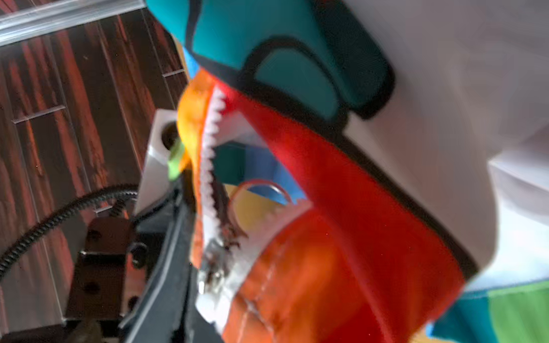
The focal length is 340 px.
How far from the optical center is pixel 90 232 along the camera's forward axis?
167mm

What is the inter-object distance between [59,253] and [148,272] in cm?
60.2

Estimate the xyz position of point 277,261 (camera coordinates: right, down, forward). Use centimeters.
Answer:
(0.0, 2.1, 9.1)

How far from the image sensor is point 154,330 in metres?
0.135

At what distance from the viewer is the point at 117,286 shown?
0.531 feet

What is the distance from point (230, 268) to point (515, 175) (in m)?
0.085

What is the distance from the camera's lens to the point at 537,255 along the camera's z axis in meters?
0.139

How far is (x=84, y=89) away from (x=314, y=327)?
2.509 feet

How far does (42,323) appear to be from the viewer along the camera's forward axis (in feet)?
1.952

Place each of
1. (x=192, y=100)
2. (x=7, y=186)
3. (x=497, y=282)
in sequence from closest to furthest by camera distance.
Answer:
1. (x=192, y=100)
2. (x=497, y=282)
3. (x=7, y=186)

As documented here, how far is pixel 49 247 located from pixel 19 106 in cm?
29.6

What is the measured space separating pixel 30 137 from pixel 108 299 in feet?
2.155

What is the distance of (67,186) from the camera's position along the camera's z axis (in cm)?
64.1

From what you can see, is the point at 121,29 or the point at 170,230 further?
the point at 121,29

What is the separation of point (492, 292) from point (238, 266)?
0.118 metres

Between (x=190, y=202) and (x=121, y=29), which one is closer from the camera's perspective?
(x=190, y=202)

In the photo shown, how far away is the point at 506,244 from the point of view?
5.87 inches

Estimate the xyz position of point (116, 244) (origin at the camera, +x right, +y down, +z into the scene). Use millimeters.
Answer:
(-83, 36, 167)

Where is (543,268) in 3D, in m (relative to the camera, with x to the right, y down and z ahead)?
(0.090, 0.030, 0.140)

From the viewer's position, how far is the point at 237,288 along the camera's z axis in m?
0.098

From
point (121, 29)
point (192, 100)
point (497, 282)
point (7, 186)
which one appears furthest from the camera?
point (121, 29)

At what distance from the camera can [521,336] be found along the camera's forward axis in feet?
0.481

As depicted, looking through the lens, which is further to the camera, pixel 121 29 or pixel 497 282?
pixel 121 29
